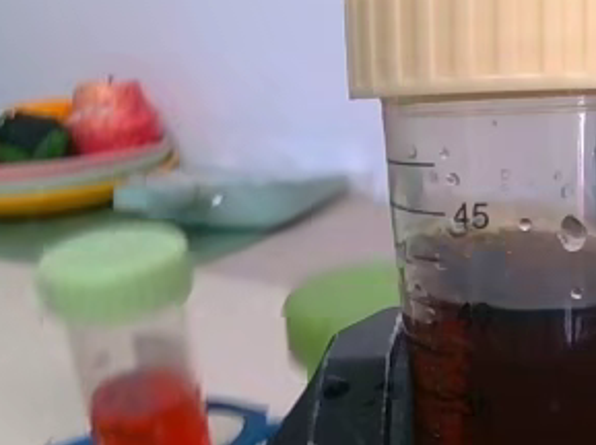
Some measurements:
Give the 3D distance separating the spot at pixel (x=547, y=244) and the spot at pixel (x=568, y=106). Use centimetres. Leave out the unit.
1.2

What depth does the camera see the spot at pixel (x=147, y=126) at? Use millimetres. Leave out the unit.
762

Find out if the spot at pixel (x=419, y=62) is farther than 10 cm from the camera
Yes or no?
no

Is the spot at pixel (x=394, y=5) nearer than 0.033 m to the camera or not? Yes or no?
no

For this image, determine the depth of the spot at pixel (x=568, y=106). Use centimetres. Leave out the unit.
6.6

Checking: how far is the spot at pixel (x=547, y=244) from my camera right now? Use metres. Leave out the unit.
0.069

